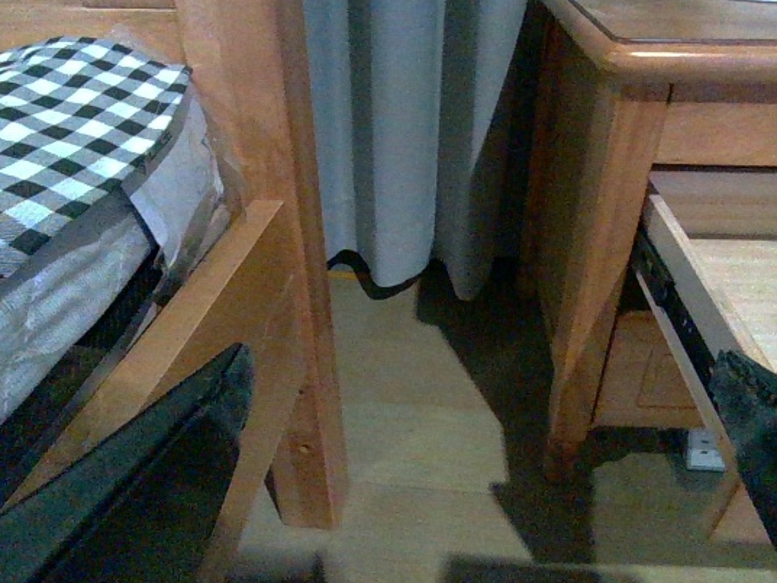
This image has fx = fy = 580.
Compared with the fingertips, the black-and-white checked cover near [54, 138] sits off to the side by 0.178 m to the left.
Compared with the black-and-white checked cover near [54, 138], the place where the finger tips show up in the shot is lower.
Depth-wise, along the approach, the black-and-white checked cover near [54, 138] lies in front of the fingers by 0.172 m.
